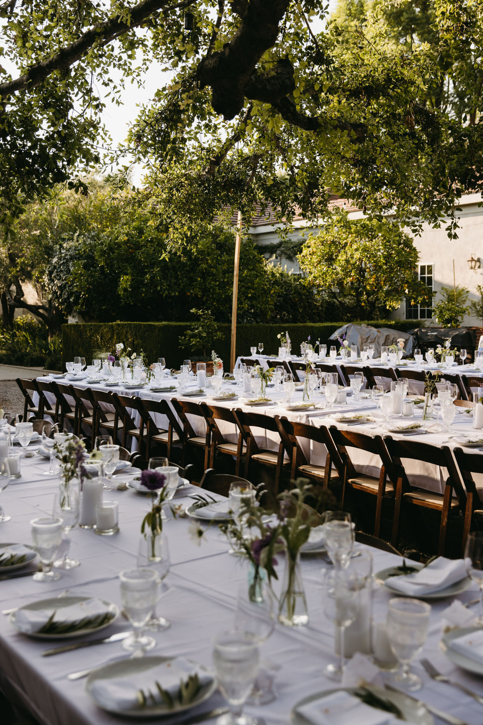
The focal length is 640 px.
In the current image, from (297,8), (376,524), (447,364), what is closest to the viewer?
(376,524)

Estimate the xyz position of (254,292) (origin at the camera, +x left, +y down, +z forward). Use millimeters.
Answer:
(-320, -1705, 15789)

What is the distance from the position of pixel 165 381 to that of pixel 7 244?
13202mm

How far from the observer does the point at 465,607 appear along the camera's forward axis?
1.93 metres

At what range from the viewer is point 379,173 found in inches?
277

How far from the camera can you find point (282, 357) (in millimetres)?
11781

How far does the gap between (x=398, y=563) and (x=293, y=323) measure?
15.1 meters

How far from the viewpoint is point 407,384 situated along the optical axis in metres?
5.89

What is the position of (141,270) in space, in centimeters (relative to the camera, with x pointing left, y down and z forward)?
(238, -218, 1526)

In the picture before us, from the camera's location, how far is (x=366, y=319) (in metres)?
19.2

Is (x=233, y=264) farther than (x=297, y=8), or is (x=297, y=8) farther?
(x=233, y=264)

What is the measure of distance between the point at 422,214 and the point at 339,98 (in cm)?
184

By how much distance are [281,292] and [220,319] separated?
8.55 ft

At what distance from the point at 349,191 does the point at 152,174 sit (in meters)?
3.47

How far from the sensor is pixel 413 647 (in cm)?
150

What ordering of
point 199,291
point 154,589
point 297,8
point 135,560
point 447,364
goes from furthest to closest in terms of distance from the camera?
point 199,291
point 447,364
point 297,8
point 135,560
point 154,589

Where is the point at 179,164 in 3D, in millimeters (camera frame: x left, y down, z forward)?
(920, -2948, 9594)

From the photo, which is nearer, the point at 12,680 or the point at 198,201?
the point at 12,680

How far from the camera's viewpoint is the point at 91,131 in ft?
22.4

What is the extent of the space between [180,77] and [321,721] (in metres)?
7.25

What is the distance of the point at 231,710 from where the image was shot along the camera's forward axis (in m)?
1.37

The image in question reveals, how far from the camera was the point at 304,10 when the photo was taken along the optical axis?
228 inches
